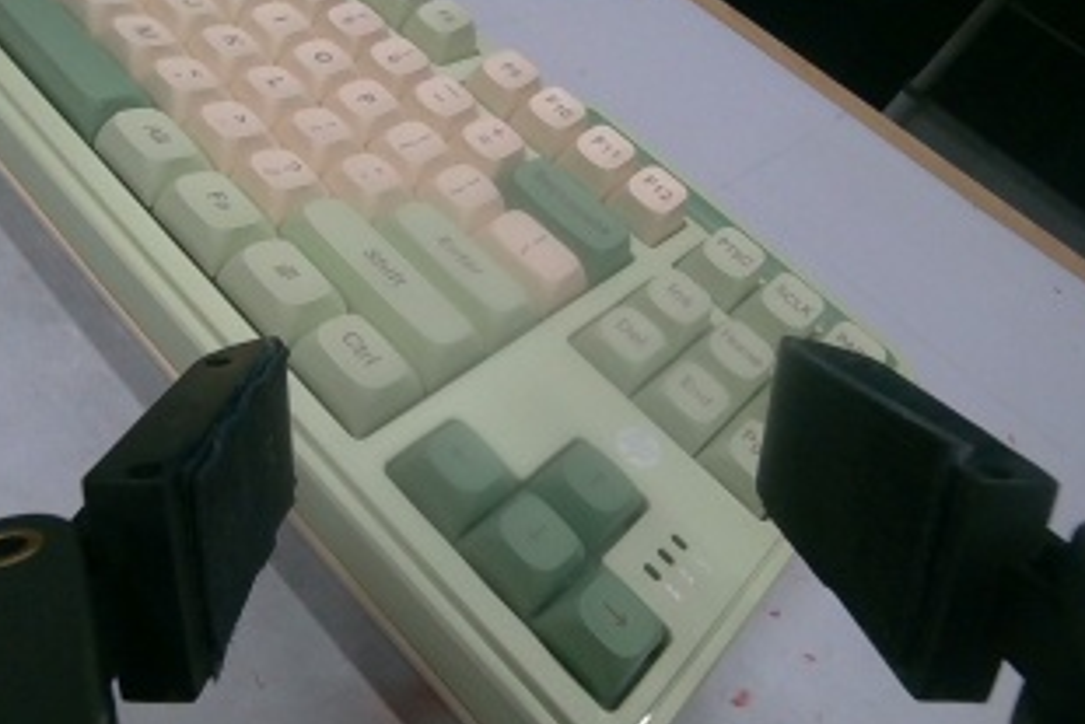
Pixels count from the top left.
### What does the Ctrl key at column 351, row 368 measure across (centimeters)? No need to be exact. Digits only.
2

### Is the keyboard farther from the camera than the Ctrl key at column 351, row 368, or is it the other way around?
keyboard

